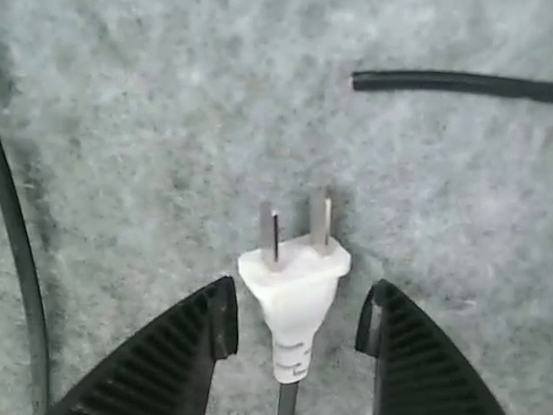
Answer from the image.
* **farther-by the surface at [43, 246] vs the white two-prong plug at [295, 271]:** 2.1 centimeters
* **the surface at [391, 246] depth value:** 12.1 centimeters
* **real distance the white two-prong plug at [295, 271] to the surface at [43, 246]:** 6.8 centimeters
* **the surface at [543, 122] depth estimate:** 10.4 centimeters
* **the surface at [451, 234] observed depth:** 11.8 centimeters
* **the surface at [417, 30] observed depth:** 9.9 centimeters
* **the surface at [443, 245] camera distance:** 11.9 centimeters
* **true distance the surface at [417, 30] to the surface at [543, 122]:** 3.2 centimeters
